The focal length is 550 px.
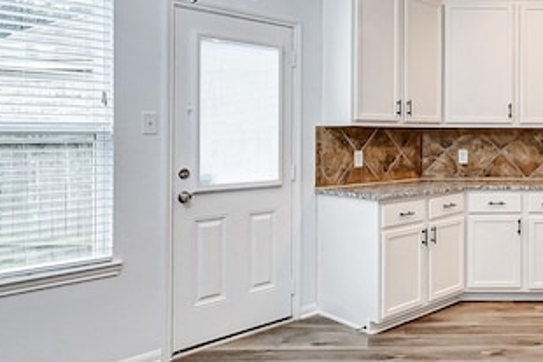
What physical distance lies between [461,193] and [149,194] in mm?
2133

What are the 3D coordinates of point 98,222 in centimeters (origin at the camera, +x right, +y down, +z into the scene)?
(-82, 19, 285)

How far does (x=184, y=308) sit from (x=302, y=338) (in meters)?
0.72

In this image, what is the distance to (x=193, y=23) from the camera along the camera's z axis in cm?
302

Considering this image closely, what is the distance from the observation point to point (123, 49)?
280 cm

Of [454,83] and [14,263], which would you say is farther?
[454,83]

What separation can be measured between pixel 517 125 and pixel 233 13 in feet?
7.65

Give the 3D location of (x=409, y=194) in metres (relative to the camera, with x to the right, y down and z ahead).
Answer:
(0.89, 0.09, 3.42)

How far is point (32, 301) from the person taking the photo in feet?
8.80

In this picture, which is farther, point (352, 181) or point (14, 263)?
point (352, 181)

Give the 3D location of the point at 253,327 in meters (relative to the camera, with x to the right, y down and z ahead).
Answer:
(-0.09, 0.88, 3.50)

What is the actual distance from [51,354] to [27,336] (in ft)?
0.49

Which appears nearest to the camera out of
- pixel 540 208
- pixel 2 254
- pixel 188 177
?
pixel 2 254

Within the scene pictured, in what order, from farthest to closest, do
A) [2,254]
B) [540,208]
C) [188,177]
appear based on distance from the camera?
[540,208] > [188,177] > [2,254]

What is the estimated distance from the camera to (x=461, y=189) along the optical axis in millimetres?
3759

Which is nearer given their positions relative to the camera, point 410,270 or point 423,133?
point 410,270

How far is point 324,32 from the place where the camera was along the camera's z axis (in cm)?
364

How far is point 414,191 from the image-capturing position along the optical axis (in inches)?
138

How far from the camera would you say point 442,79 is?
4.00 meters

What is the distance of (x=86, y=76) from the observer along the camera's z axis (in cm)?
273

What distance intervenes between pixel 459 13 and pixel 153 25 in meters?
2.35

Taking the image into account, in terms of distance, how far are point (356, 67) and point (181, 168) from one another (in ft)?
4.25

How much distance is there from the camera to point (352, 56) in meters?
3.48
